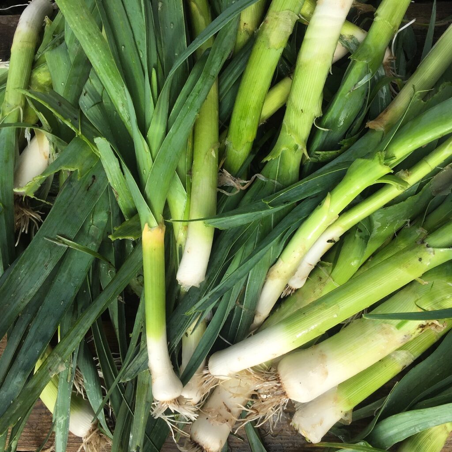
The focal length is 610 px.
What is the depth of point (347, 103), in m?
0.67
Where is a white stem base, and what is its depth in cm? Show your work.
Location: (163, 371)
Opposite edges: (155, 339), (169, 401)
Size in pixels = √((169 - 155)² + (401 - 339)²) = 64 px
Actual size ≈ 6.9 cm
Distance from the camera = focal length × actual size / size in pixels = 610 × 6.9 / 64 = 65.8 cm
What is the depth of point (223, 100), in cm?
69.5
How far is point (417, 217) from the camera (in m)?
0.69
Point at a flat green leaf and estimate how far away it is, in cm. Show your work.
Location: (186, 121)
Opposite edges: (153, 211), (239, 1)
Size in pixels = √((239 - 153)² + (211 - 1)²) = 227 px
Actual size ≈ 23.4 cm
Distance from the camera = focal length × actual size / size in pixels = 610 × 23.4 / 227 = 62.9 cm
